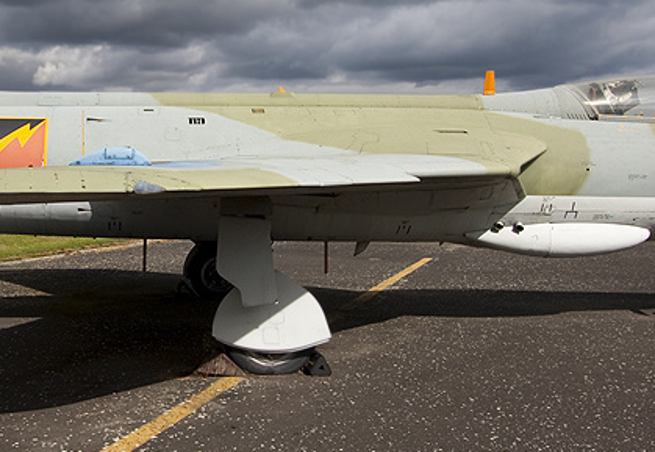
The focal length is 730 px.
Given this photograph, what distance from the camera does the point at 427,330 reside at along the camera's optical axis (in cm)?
789

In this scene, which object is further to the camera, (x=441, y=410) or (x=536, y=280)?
(x=536, y=280)

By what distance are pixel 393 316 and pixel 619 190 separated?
8.55ft

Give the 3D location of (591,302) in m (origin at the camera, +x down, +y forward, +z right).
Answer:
(0.90, 10.15, 3.10)

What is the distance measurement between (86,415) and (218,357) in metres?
1.74

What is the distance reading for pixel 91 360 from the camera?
6.17 metres

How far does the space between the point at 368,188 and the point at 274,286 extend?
1.14 metres

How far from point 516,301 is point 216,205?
4.62 m

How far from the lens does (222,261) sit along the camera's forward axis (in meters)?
6.23

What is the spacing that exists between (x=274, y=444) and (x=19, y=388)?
2132mm

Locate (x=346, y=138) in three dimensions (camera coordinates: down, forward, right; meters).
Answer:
(-0.89, 7.50, 0.14)

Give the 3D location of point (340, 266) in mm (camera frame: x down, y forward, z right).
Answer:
(657, 12622, 108)

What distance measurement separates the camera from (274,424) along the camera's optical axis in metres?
4.84

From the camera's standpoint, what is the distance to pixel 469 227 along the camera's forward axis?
7.80 meters

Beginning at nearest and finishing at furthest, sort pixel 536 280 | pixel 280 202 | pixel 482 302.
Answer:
pixel 280 202 < pixel 482 302 < pixel 536 280

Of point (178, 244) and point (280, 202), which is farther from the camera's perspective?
point (178, 244)

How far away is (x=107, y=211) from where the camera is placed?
679 cm

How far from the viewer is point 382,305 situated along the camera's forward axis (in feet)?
30.2

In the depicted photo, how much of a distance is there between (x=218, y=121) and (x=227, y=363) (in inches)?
99.2

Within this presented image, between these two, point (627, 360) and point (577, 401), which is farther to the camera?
point (627, 360)

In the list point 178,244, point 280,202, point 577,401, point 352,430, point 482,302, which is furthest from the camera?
point 178,244

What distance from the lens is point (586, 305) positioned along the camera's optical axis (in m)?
9.89

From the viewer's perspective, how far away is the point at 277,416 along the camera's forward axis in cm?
500
